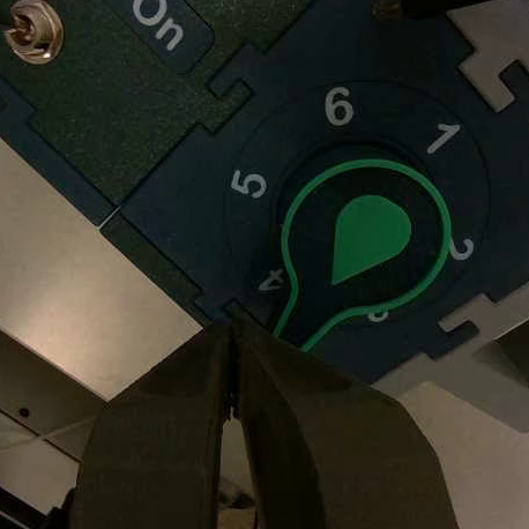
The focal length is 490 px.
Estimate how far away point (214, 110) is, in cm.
13.7
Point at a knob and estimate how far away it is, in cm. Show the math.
Location: (365, 244)
Endpoints: (286, 273), (445, 204)
Apparent size = sqrt((445 - 286)**2 + (273 - 204)**2) = 173 px
Actual size ~ 4.1 cm
Depth = focal length * actual size / apparent size = 490 * 4.1 / 173 = 11.6 cm
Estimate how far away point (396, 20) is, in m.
0.121
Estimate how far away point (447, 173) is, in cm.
13.3
